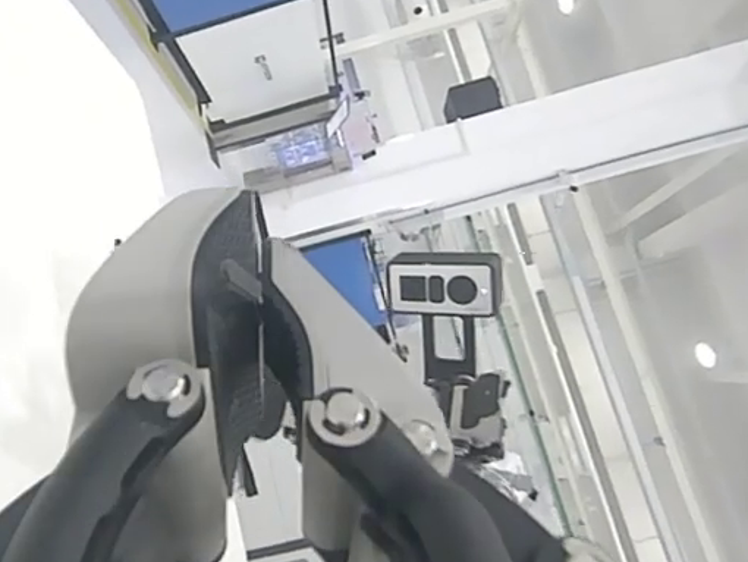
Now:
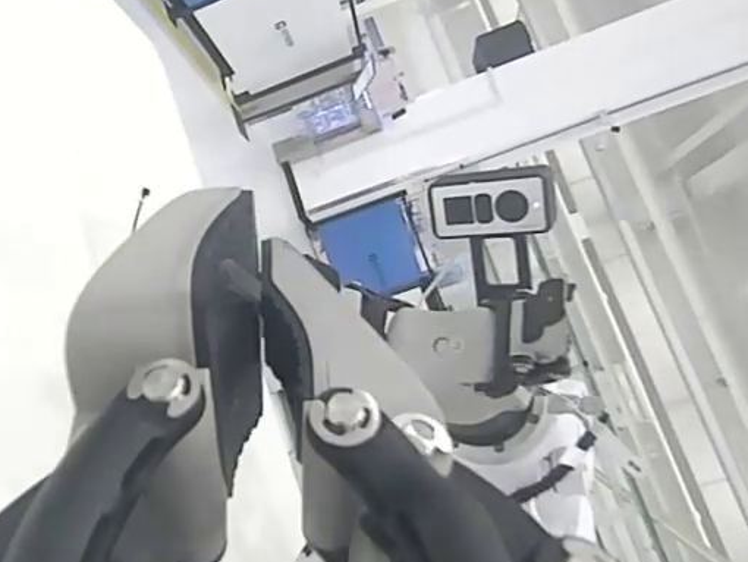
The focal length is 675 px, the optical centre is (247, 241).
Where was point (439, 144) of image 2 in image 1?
[406, 187]
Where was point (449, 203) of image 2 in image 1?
[404, 280]
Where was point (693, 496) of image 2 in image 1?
[625, 552]
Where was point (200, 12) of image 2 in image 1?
[182, 38]
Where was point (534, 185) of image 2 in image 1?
[483, 272]
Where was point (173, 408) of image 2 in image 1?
on the gripper
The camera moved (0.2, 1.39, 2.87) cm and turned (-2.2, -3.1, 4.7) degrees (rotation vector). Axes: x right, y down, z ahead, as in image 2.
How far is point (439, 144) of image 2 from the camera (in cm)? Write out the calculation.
Match in image 1: (406, 187)
Lens distortion: small
With the camera's turn undone = (406, 187) rotated by (2.2, 3.1, -4.7) degrees = (440, 145)
Shift in x = 440 - 439 = 1 px, too small to triangulate
Estimated depth ~ 350.7 cm
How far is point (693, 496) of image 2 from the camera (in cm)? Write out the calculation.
Match in image 1: (625, 552)
Lens distortion: small
With the camera's turn undone = (625, 552) rotated by (2.2, 3.1, -4.7) degrees = (692, 497)
Shift in x = 692 - 693 = -1 px, too small to triangulate
Estimated depth ~ 484.4 cm
